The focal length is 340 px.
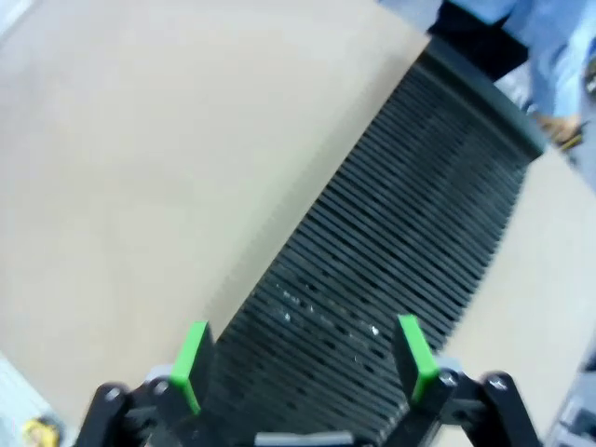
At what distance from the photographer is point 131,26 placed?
304 millimetres

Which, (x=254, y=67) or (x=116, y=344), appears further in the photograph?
(x=254, y=67)

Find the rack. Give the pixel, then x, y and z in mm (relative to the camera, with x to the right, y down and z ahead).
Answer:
[400, 242], at (91, 11, 289)

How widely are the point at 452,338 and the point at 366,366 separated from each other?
92 millimetres

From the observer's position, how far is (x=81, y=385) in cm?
25.5

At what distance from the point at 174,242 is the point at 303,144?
14.7 cm

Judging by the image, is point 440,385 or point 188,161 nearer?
point 440,385

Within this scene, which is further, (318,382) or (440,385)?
(318,382)

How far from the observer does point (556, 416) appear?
0.986ft

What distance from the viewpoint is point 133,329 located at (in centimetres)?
26.9

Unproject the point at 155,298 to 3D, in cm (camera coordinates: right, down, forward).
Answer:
(-12.7, 6.0, 27.5)

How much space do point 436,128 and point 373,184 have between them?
3.69 inches

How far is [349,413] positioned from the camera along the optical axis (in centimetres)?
26.2

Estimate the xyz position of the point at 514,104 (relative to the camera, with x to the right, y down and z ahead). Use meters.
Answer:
(0.239, -0.139, 0.298)

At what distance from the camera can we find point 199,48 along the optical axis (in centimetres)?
30.9

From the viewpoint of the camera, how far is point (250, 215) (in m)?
0.29

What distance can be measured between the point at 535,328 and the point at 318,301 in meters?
0.27

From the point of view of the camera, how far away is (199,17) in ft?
1.03
